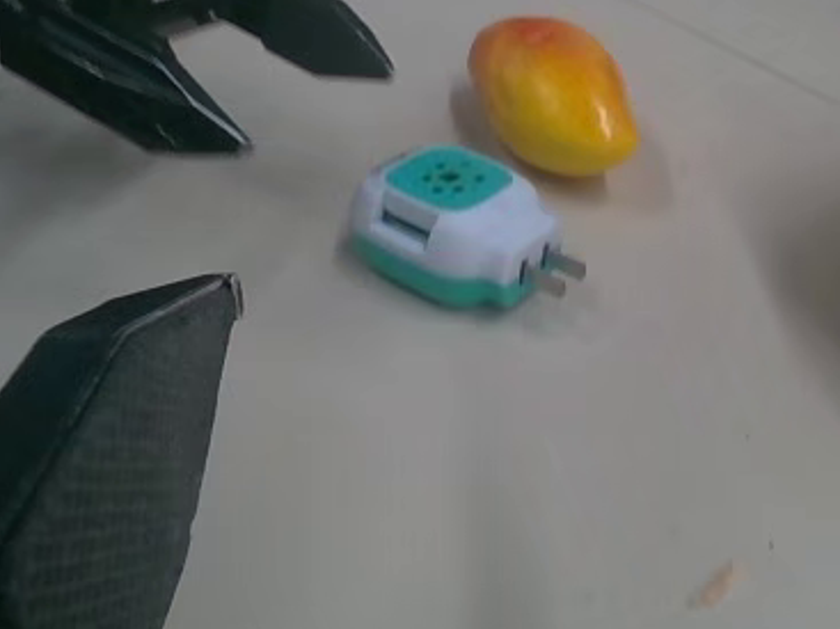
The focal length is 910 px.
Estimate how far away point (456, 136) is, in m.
0.379
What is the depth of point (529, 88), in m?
0.335
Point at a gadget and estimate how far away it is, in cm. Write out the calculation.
Pixel: (447, 225)
Edges: (365, 181), (563, 281)
Size in the image = sqrt((563 - 365)^2 + (281 - 181)^2) = 222 px
Actual size ≈ 7.0 cm
Depth = focal length * actual size / size in the image = 910 * 7.0 / 222 = 28.7 cm
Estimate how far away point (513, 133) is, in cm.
34.0
